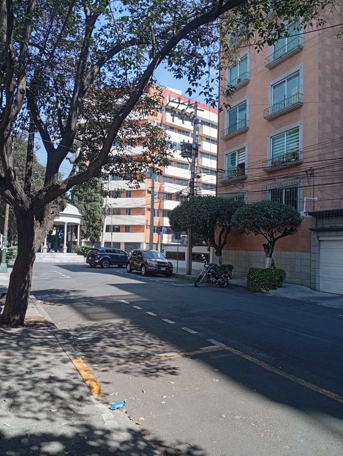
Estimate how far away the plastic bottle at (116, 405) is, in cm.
355.0
